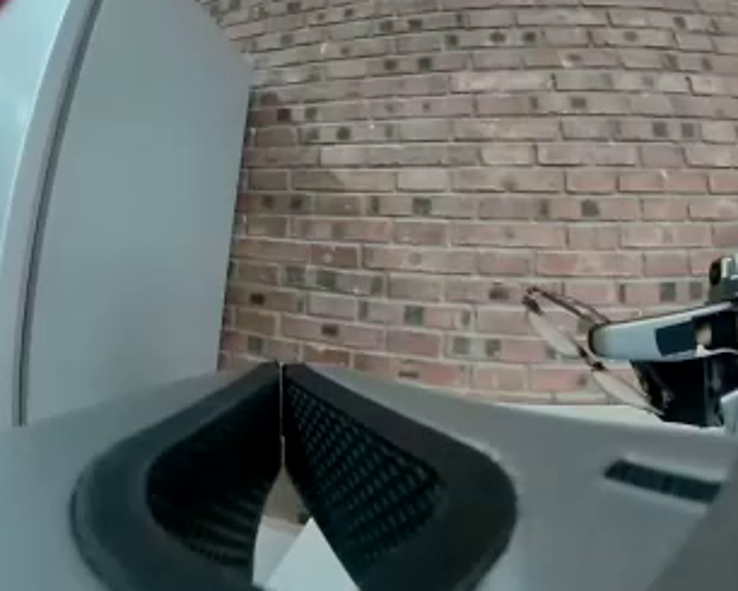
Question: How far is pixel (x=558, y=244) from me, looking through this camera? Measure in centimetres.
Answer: Roughly 76.2 cm.

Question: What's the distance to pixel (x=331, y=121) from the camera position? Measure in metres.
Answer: Roughly 0.806 m.

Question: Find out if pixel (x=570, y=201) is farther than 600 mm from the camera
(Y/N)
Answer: Y.

